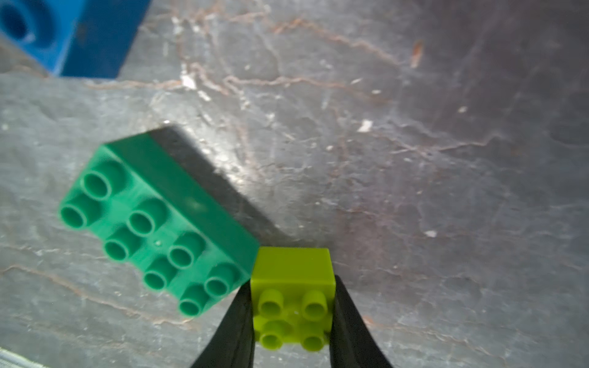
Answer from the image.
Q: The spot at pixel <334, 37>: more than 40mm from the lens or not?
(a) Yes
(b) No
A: (a) Yes
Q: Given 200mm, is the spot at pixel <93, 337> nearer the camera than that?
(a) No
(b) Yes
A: (b) Yes
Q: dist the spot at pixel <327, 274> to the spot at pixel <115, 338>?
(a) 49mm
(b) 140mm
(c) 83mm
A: (b) 140mm
